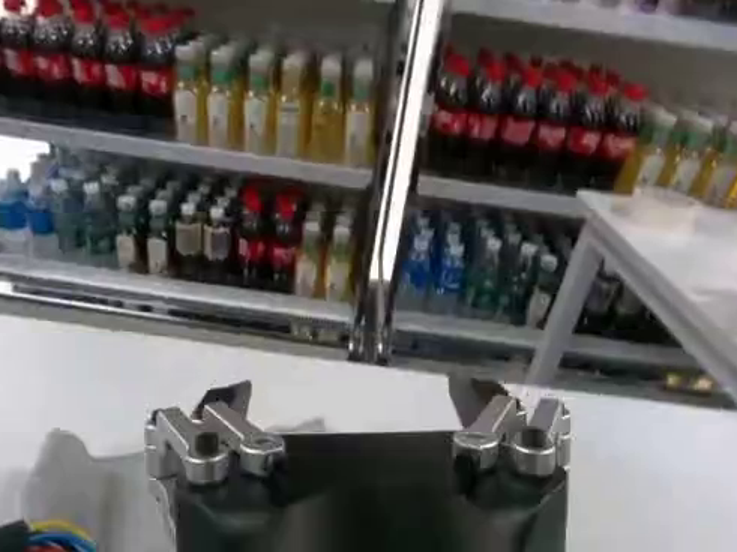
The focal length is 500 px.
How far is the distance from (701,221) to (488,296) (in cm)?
46.2

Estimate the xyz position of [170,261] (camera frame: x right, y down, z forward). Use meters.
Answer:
(-0.481, -0.034, 1.176)

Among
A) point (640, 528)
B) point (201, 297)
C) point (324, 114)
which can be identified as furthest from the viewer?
point (201, 297)

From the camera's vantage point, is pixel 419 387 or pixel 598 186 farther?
pixel 598 186

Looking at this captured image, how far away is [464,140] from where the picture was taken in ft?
3.467

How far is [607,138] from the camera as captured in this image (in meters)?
1.046

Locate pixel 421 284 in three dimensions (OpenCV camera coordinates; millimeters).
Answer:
(120, 20, 1170)

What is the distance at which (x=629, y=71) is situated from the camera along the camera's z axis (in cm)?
129.1

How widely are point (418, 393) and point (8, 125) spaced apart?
3.637ft

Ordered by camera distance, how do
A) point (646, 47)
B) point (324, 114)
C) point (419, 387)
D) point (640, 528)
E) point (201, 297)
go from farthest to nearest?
point (646, 47) → point (201, 297) → point (324, 114) → point (419, 387) → point (640, 528)

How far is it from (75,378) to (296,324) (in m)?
0.872

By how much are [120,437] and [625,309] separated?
117.8 centimetres

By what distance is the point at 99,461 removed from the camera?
26.8 cm

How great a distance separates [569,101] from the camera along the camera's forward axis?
1.032m

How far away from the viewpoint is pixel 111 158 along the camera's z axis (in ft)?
4.159

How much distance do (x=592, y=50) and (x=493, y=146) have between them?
447mm

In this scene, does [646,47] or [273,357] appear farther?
[646,47]

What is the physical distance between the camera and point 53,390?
307 mm

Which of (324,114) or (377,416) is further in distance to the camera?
(324,114)

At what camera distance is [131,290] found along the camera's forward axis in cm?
113.5

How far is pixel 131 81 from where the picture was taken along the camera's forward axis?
1001 millimetres

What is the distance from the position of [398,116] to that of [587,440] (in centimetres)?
66.4

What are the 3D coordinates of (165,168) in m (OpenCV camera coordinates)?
(-0.540, -0.285, 1.294)
